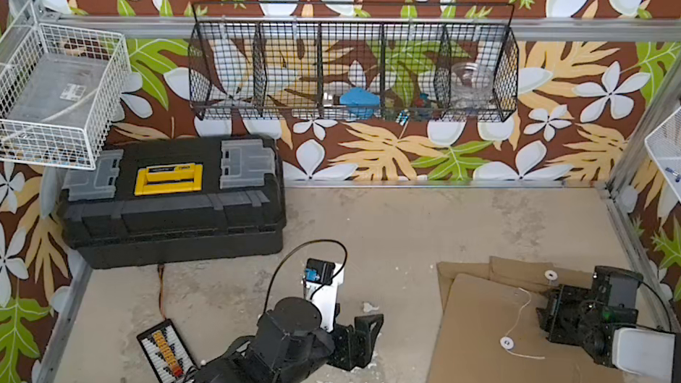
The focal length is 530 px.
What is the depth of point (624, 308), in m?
0.770
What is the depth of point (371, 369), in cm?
94.5
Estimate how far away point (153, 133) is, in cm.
115.7
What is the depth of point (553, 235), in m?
1.145
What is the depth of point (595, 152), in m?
1.201
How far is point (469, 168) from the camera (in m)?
1.244
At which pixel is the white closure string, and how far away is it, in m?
(507, 342), 0.965 m
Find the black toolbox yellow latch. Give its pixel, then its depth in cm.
(167, 199), 97.7 cm
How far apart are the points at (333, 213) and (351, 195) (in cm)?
7.4
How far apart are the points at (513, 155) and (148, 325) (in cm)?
86.2
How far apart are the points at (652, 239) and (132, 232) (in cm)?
107.6
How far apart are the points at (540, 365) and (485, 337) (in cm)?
10.4
